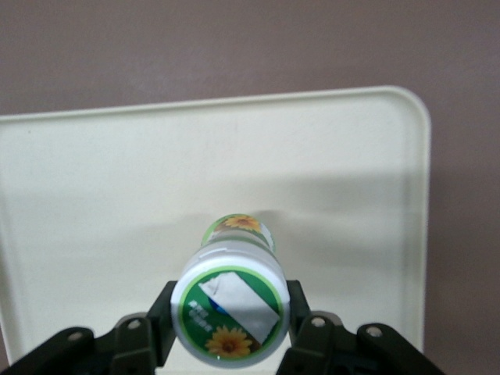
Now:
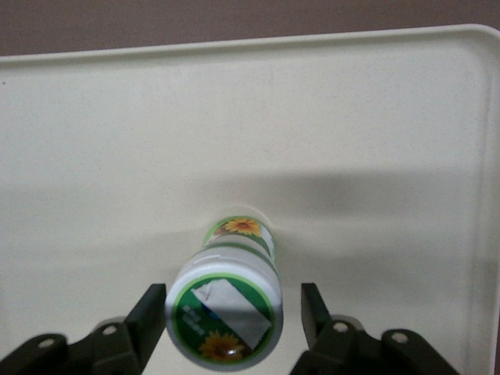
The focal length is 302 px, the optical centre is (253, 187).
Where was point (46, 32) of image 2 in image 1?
[61, 93]
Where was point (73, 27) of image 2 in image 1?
[82, 89]
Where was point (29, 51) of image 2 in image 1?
[48, 108]
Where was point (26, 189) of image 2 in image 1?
[45, 213]
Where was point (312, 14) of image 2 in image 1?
[266, 77]
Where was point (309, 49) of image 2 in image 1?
[265, 104]
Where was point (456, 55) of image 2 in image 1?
[380, 107]
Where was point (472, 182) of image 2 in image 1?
[398, 206]
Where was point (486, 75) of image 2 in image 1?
[403, 123]
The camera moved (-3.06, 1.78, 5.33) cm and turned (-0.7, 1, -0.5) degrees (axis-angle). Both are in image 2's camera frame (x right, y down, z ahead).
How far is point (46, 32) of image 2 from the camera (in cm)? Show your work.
Match in image 1: (61, 93)
Lens distortion: small
Without the rotation = (61, 93) rotated by (0.7, -1, 0.5) degrees = (54, 86)
Parallax in y = 86 − 32 = 54 px
Pixels from centre = 86 − 187 = -101 px
Depth = (focal length × move down − pixels from centre × move ahead) ÷ parallax = (302 × 1.78 − (-101) × 5.33) ÷ 54 = (537.56 − (-538.33)) ÷ 54 = 1075.89 ÷ 54 = 19.9 cm
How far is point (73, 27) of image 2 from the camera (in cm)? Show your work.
Match in image 1: (82, 89)
Lens distortion: small
Without the rotation = (82, 89) rotated by (0.7, -1, 0.5) degrees = (75, 82)
Parallax in y = 82 − 27 = 55 px
Pixels from centre = 82 − 187 = -105 px
Depth = (focal length × move down − pixels from centre × move ahead) ÷ parallax = (302 × 1.78 − (-105) × 5.33) ÷ 55 = (537.56 − (-559.65)) ÷ 55 = 1097.21 ÷ 55 = 19.9 cm
